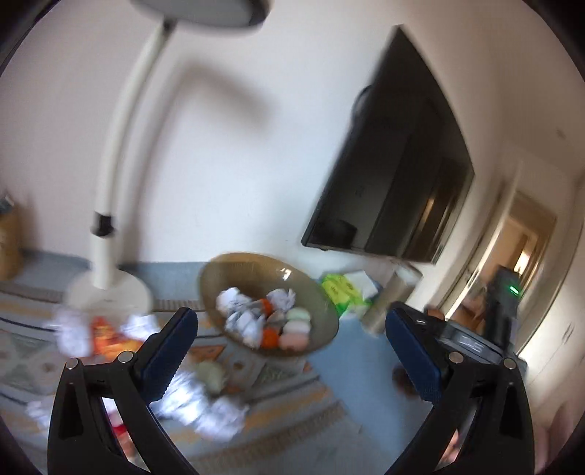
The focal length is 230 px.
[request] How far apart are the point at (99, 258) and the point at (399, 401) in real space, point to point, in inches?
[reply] ~23.0 in
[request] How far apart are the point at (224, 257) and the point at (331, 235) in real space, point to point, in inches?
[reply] ~8.7 in
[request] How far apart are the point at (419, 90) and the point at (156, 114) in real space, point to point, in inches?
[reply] ~22.2 in
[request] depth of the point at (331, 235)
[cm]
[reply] ~45.1 cm
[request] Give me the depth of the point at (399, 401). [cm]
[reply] ~32.7 cm
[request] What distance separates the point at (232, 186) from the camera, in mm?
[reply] ~397 mm
